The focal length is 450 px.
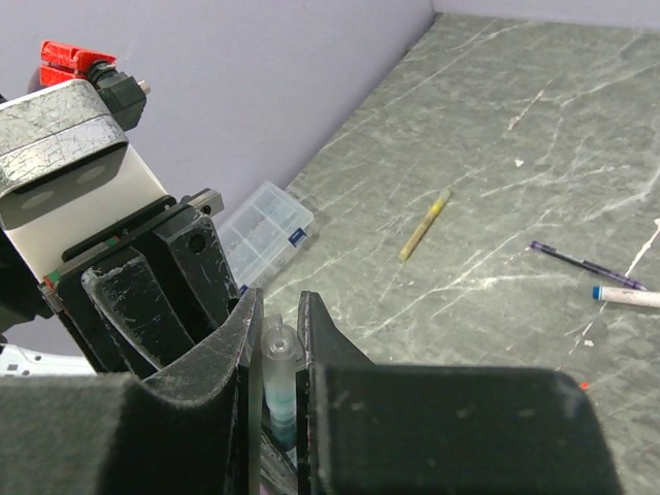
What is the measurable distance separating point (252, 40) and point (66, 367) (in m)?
0.507

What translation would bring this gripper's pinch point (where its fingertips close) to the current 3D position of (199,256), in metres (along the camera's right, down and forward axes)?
(-0.037, -0.015, 0.025)

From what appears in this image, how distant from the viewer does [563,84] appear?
0.657 m

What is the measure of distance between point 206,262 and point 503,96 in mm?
648

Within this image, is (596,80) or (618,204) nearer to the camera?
(618,204)

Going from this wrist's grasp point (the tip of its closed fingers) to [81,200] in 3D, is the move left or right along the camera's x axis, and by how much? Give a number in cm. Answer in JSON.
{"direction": "left", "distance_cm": 7.5}

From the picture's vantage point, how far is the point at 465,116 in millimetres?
703

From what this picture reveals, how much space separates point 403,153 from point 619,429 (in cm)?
45.7

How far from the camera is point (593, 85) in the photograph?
2.080ft

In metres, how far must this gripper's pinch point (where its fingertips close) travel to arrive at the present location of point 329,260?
0.516

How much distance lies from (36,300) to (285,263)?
1.479 feet

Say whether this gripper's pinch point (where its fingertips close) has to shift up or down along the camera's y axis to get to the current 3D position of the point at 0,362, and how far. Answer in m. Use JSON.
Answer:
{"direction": "down", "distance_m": 0.094}

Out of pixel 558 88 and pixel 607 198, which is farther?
pixel 558 88

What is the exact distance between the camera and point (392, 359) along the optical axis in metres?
0.546

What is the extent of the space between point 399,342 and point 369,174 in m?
0.288

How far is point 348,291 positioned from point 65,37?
0.467m

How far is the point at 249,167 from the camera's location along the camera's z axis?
2.465 feet

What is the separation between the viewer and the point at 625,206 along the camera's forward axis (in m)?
0.528

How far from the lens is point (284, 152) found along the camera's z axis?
787 mm

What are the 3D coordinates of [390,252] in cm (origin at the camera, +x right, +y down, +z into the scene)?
(8.3, 0.6, 62.7)

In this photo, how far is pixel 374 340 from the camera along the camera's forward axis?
22.39 inches

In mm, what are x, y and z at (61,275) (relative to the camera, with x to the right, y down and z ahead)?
(-95, 10, 152)

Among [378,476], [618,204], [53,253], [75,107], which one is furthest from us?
[618,204]

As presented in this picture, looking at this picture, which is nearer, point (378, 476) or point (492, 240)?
point (378, 476)

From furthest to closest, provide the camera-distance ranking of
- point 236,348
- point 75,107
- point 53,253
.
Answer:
point 53,253 > point 75,107 > point 236,348

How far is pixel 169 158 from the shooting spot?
0.648 meters

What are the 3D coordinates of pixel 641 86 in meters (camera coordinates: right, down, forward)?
(0.407, -0.211, 0.602)
